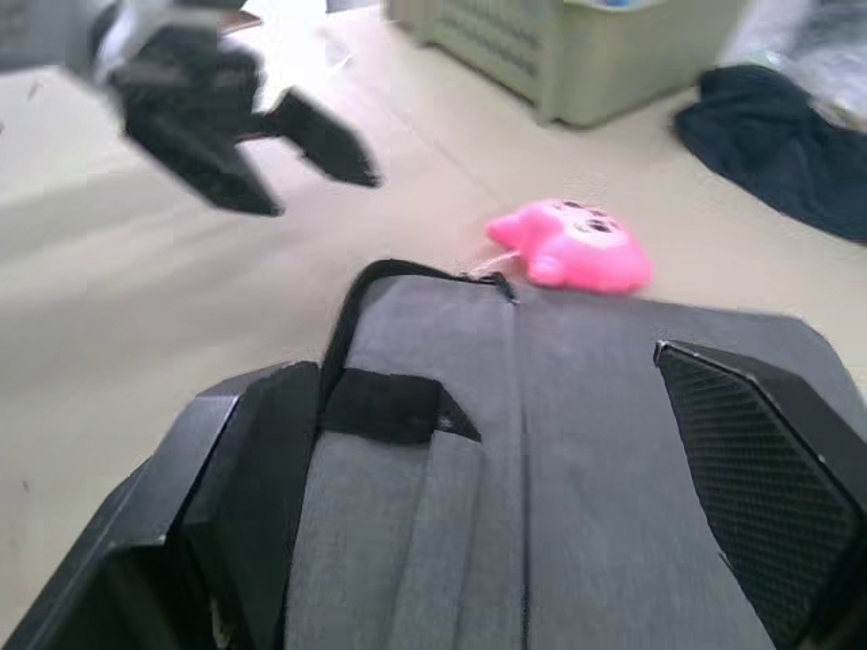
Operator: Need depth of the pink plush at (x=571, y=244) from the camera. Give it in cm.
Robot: 34.0 centimetres
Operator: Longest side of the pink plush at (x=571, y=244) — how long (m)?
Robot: 0.105 metres
